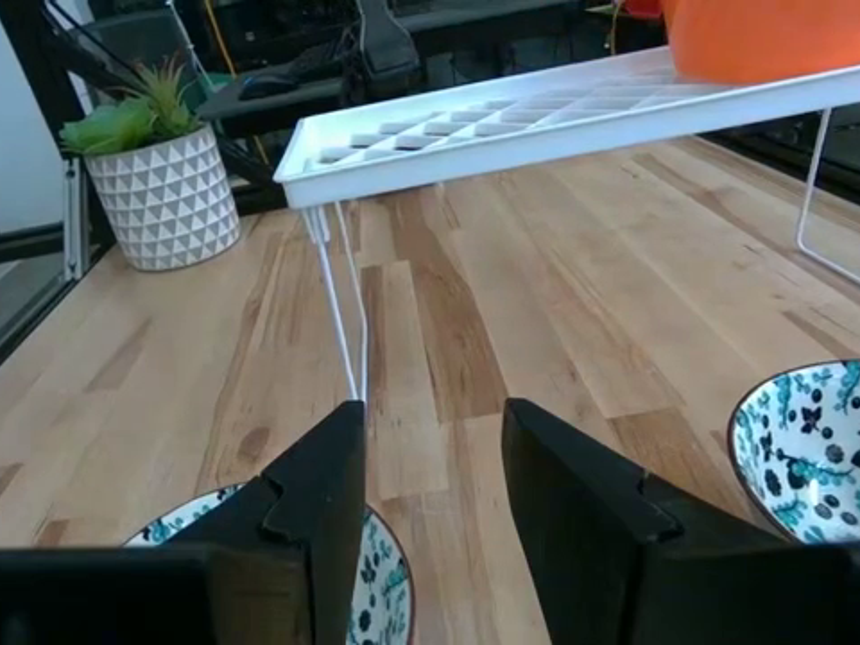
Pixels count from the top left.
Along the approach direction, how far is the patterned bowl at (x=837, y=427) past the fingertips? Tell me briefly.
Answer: About 0.108 metres, forward only.
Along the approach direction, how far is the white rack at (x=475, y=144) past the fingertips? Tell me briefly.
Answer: About 0.168 metres, forward only.
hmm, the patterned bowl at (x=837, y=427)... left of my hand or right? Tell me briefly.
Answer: Right!
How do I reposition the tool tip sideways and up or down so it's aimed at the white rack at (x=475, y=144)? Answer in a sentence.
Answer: Move 0.029 metres to the right and 0.040 metres up.
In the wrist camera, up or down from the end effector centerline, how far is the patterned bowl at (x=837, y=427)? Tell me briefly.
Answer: Just 0.066 metres down.
